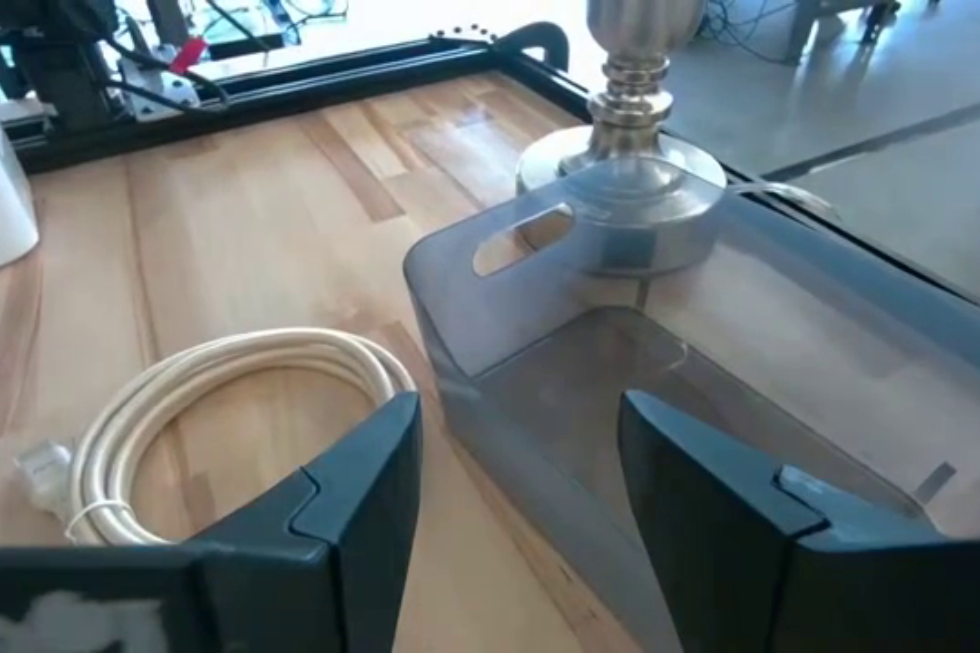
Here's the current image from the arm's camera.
Question: Which way is the translucent grey bin at [833, 361] from the gripper, left or right?
Answer: Right.

Question: Estimate the camera's range to the translucent grey bin at [833, 361].
Answer: About 11.3 inches.

